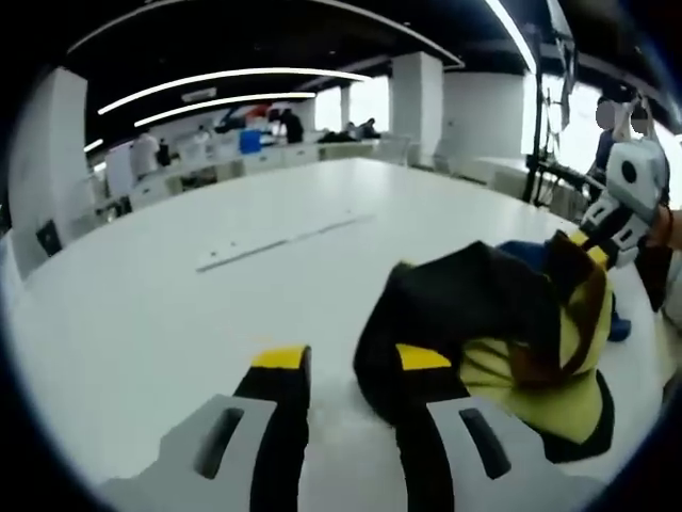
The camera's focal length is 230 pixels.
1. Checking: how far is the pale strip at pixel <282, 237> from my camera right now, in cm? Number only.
30
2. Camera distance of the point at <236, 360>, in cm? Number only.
14
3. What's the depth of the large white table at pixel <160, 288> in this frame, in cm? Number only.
20
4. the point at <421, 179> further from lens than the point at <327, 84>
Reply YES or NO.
NO
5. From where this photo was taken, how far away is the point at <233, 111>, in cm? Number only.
461
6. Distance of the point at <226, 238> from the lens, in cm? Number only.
31
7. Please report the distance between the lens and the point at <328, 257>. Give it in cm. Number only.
26
